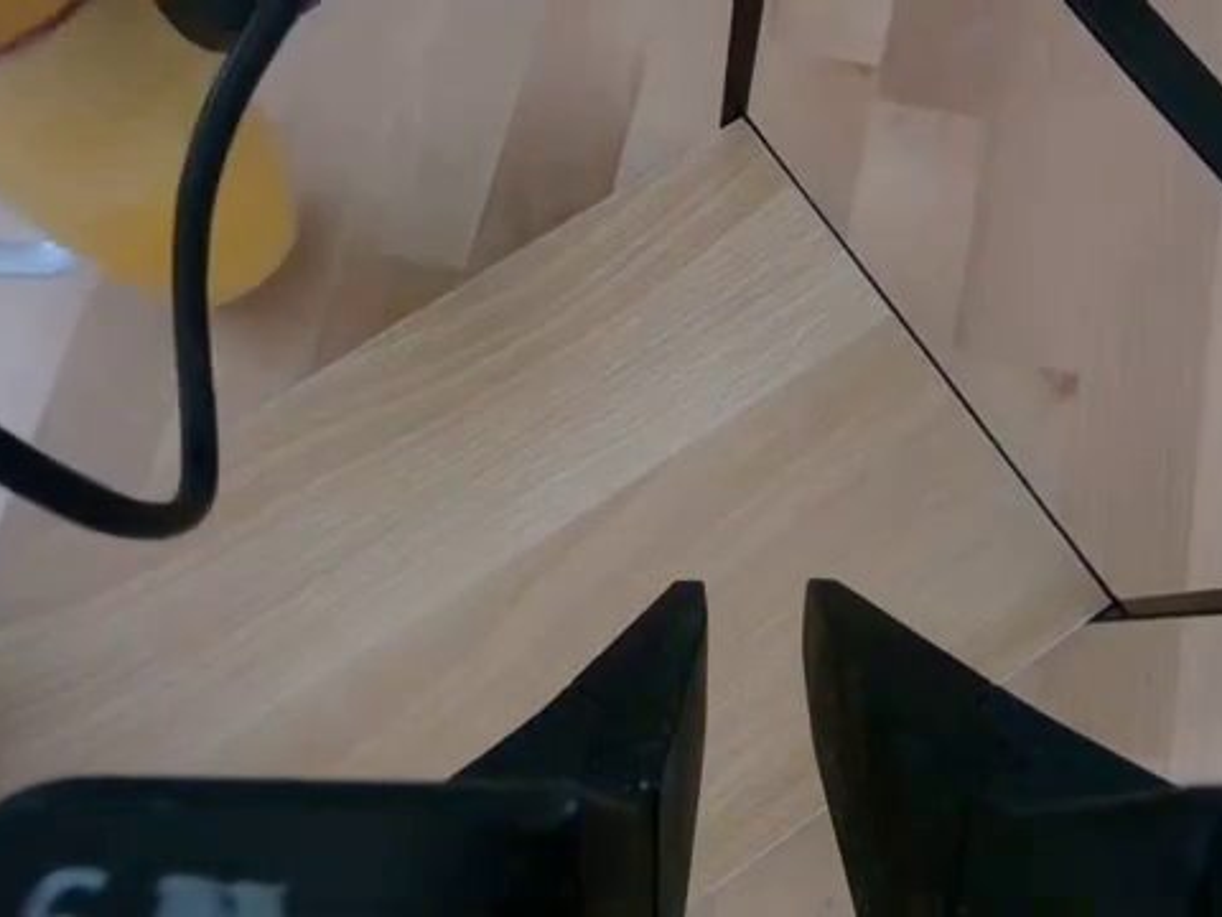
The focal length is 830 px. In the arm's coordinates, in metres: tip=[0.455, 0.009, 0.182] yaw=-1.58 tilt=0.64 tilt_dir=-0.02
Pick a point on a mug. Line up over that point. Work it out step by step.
Mug: at (42, 90)
Where the gripper would land: (702, 674)
Gap right in the picture ≈ -0.146 m
Gap up in the picture ≈ 0.116 m
Picture right, in the arm's axes = (cos(yaw), sin(yaw)) = (cos(-1.58), sin(-1.58)) = (-0.009, -1.000)
Picture up, in the arm's axes = (-sin(yaw), cos(yaw)) = (1.000, -0.009)
Move = gap right × picture right + gap up × picture up = -0.146 × (-0.009, -1.000) + 0.116 × (1.000, -0.009) = (0.117, 0.145) m
New position = tip + move = (0.455, 0.009) + (0.117, 0.145) = (0.572, 0.154) m
Distance to move = √(0.117² + 0.145²) = 0.186 m
Lined up already (within 0.02 m)? 0.186 ≥ 0.02, so no
